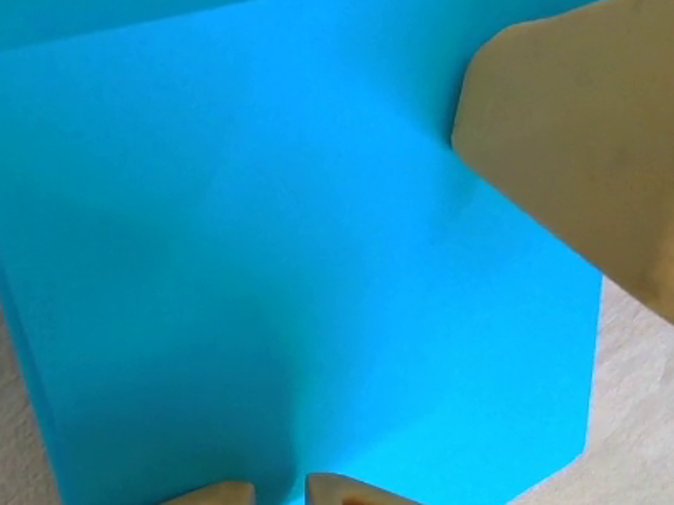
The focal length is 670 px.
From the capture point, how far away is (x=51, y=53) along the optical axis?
60 millimetres

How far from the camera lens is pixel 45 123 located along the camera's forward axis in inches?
2.41

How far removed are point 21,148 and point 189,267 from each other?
0.89 inches

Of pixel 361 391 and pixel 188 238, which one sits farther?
pixel 361 391

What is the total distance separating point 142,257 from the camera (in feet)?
0.233

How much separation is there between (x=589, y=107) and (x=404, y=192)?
0.085ft

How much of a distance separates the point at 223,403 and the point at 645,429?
0.368 feet

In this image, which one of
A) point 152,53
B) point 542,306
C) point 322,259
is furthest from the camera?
point 542,306

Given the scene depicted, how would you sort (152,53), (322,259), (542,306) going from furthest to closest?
(542,306) → (322,259) → (152,53)

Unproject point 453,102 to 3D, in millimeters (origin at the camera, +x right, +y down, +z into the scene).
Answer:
(15, -20, 91)

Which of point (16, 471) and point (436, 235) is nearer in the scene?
point (16, 471)

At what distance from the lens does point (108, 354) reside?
0.072 meters

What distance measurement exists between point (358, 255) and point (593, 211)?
0.030 m

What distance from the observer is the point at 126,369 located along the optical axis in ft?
0.242

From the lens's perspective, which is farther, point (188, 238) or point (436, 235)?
point (436, 235)

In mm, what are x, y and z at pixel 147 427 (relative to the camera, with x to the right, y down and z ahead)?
(-23, 21, 78)

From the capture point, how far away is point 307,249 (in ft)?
0.275

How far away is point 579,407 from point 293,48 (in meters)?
0.094

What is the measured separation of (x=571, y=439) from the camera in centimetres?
13.5

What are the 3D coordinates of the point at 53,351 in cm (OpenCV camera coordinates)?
(-3.0, 1.1, 6.8)

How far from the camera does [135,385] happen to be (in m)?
0.075

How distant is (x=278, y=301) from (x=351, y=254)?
0.012m

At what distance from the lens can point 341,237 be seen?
86 mm
